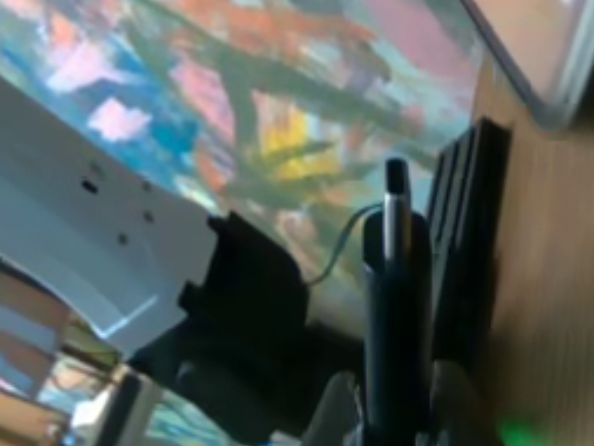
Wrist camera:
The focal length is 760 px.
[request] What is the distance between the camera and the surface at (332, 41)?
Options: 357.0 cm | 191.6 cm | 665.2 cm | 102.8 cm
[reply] 102.8 cm
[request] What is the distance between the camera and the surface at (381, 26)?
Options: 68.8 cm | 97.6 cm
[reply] 97.6 cm
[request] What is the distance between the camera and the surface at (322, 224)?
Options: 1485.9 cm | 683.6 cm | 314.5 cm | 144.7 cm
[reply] 144.7 cm
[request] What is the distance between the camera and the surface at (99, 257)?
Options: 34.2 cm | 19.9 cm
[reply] 34.2 cm
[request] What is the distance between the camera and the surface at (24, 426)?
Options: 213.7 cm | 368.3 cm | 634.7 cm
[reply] 368.3 cm
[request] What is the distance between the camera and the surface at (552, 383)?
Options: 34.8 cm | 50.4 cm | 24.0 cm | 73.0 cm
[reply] 34.8 cm
